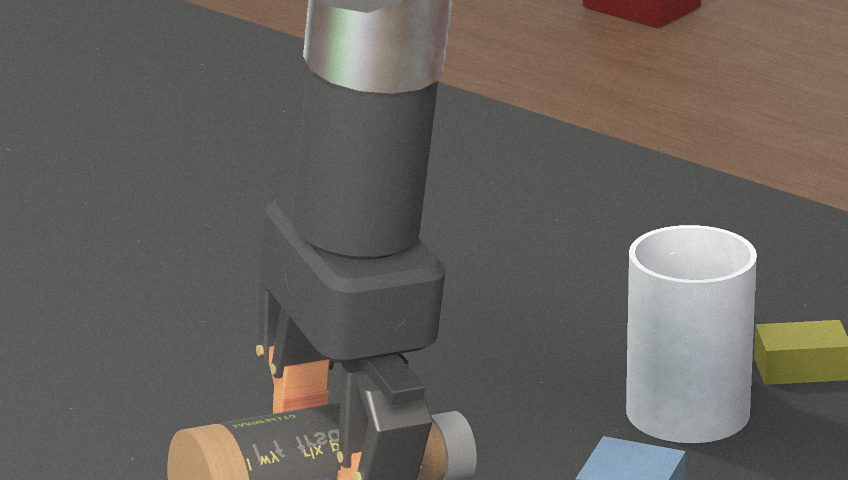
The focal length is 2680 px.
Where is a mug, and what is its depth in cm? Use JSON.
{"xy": [690, 333], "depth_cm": 135.6}
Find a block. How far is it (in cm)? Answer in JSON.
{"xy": [801, 352], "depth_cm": 143.0}
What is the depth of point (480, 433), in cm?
139.7
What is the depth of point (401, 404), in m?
1.027
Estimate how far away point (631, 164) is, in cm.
168.9
